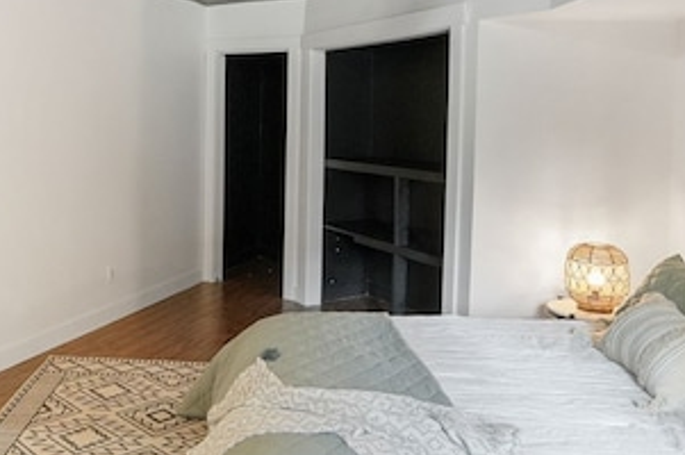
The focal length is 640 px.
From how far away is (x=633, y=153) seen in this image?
381 cm

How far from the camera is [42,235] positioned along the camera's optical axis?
3753 mm

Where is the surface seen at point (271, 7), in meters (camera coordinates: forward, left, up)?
(4.95, 0.57, 1.77)

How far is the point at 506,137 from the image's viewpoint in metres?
3.65

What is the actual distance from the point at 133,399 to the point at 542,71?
2.78 metres

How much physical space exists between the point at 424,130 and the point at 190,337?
7.42 ft

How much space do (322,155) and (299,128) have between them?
0.29m

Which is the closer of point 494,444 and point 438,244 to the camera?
point 494,444

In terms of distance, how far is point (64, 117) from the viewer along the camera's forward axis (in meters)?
3.83

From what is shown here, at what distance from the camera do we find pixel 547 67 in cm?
365

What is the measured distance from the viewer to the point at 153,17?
179 inches

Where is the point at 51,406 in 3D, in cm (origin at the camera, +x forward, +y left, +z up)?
(314, 146, -88)

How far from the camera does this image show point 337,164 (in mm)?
4948

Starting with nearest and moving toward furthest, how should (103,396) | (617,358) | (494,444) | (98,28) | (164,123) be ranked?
(494,444)
(617,358)
(103,396)
(98,28)
(164,123)

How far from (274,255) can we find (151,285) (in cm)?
199

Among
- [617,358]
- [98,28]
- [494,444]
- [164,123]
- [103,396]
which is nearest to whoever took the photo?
[494,444]

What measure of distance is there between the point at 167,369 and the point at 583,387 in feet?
7.20

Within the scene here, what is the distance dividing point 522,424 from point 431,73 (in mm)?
3095

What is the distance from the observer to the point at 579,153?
12.4 feet

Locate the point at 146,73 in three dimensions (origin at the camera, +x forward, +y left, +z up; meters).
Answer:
(4.56, 1.48, 1.16)

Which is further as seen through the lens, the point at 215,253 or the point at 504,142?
the point at 215,253

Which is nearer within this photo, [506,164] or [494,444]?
[494,444]

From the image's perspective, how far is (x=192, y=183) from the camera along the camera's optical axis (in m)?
5.32
